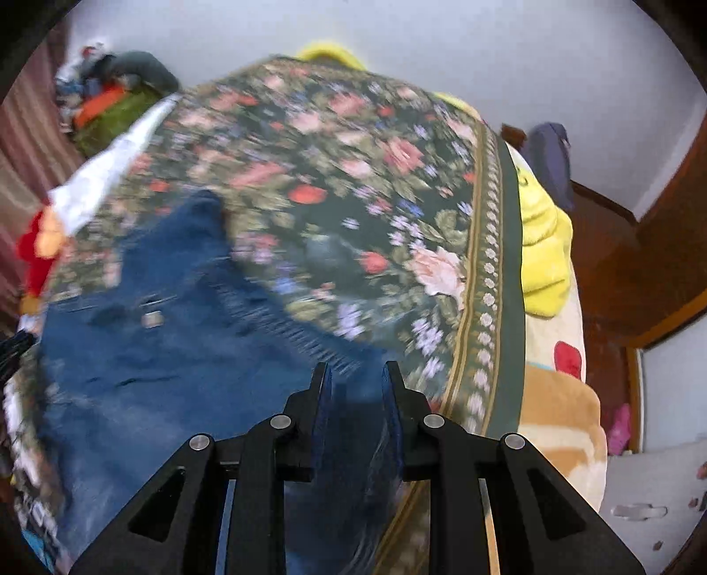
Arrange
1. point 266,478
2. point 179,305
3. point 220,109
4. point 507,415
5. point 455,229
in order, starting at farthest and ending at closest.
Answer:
point 220,109, point 455,229, point 179,305, point 507,415, point 266,478

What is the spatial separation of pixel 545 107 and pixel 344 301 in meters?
1.45

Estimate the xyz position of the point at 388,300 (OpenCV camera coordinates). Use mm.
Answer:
(24, 1, 209)

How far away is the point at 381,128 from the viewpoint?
32.0 centimetres

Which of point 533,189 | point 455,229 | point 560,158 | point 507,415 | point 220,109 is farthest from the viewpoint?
point 560,158

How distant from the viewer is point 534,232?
261mm

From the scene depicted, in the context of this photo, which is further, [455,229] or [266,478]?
[455,229]

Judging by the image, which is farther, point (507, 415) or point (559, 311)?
point (559, 311)

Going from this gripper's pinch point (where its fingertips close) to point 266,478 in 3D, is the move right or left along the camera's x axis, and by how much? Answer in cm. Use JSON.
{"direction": "left", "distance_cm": 2.3}

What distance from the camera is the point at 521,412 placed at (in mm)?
162

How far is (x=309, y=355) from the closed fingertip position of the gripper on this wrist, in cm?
6.3

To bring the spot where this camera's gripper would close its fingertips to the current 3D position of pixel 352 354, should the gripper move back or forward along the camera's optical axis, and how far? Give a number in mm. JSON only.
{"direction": "forward", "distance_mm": 59}

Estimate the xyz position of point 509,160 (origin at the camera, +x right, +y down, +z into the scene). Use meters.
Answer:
(0.229, -0.207, 0.322)

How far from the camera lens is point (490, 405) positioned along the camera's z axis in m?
0.17

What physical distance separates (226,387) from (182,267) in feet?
0.36

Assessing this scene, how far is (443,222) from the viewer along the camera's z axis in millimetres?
251

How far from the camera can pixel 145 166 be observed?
0.35 meters

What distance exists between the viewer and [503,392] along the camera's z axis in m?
0.17

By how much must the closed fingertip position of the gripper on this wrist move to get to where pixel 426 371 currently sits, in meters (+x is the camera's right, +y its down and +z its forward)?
(0.049, 0.015, 0.055)

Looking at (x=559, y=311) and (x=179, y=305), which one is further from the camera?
(x=559, y=311)

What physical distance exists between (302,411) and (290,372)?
0.10 metres

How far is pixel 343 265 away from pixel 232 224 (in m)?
0.12

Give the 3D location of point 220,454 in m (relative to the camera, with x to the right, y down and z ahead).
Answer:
(-0.041, 0.047, 0.064)

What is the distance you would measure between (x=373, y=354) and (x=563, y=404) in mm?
177

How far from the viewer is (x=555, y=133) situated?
833mm

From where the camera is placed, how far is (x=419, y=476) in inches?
2.59

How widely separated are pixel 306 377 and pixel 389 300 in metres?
0.09
